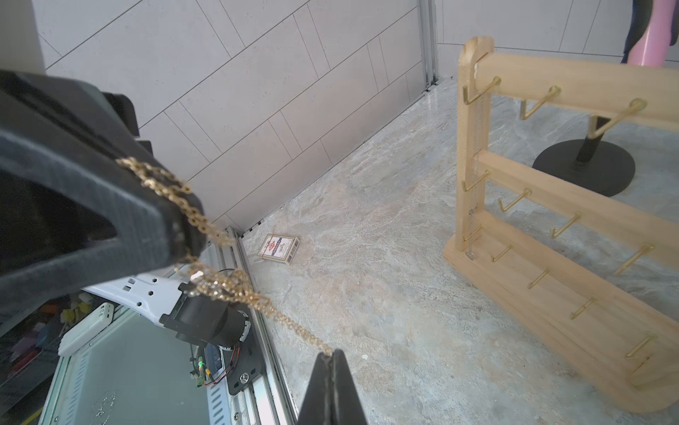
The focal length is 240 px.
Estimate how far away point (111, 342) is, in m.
0.632
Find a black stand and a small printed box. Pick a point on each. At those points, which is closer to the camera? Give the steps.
Black stand: pixel (590, 163), depth ≈ 37.2 cm
Small printed box: pixel (279, 247), depth ≈ 55.3 cm
Comparison: 37.2 < 55.3
Closer: black stand
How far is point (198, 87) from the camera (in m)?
0.509
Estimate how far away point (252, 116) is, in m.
0.586
